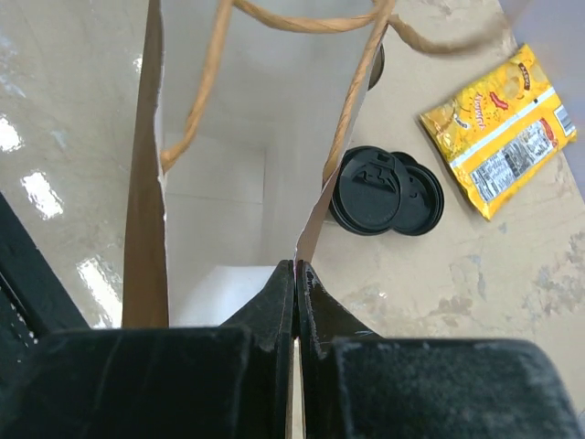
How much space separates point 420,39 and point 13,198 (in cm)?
52.6

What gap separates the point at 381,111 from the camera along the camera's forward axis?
0.474 meters

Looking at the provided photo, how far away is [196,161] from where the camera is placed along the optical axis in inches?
15.35

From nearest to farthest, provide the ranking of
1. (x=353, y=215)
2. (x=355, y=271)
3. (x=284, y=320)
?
1. (x=284, y=320)
2. (x=353, y=215)
3. (x=355, y=271)

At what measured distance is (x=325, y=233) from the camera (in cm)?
44.2

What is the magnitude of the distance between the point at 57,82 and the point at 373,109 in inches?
14.09

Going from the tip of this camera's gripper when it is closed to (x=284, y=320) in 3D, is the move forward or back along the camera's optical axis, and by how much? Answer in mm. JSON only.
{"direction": "back", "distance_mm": 64}

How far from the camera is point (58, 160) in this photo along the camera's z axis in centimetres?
35.4

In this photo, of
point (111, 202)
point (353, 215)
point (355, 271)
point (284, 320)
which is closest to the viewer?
point (284, 320)

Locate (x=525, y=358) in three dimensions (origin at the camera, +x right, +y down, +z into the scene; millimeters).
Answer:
(20, 12, 32)

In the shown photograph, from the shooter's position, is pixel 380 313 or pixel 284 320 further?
pixel 380 313

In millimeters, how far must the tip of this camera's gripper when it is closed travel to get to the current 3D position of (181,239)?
263

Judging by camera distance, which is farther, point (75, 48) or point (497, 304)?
point (497, 304)

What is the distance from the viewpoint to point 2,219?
13.28 inches

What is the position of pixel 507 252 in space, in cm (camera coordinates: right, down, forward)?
(31.3, 4.2, 53.7)

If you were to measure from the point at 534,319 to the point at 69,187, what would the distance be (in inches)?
25.56

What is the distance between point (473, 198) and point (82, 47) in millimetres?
498

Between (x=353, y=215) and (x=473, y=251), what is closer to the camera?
(x=353, y=215)

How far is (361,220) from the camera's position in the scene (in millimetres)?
348

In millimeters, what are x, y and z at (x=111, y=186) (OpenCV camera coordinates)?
(-194, -40, 368)

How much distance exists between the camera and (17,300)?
33.9cm

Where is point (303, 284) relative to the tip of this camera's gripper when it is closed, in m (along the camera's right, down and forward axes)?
(0.003, 0.001, -0.036)

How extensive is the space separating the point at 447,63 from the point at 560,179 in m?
0.273

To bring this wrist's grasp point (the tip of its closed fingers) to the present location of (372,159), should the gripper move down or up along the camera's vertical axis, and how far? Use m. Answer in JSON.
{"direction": "up", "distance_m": 0.081}

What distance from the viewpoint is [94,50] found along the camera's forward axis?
0.367 meters

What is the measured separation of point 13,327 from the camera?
0.336m

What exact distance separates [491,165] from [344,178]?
27.7cm
